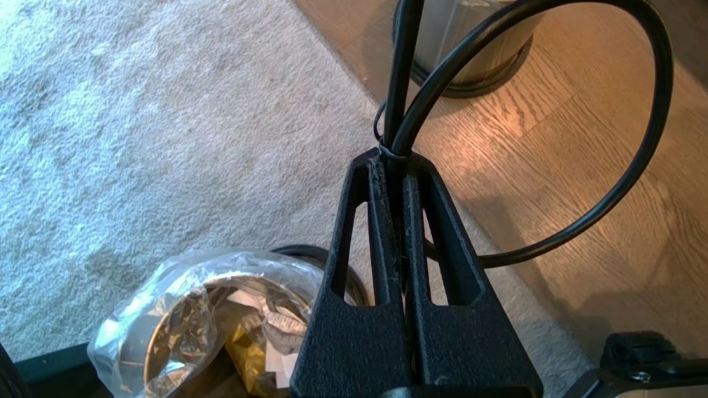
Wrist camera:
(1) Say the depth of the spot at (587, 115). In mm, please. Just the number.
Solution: 731
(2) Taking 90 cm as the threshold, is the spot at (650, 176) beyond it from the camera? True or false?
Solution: false
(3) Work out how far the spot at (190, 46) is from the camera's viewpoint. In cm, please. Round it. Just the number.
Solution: 78
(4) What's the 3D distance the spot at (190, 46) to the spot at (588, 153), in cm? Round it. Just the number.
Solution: 68
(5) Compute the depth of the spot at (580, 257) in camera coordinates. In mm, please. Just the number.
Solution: 714
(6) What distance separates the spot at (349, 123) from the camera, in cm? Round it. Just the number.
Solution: 75
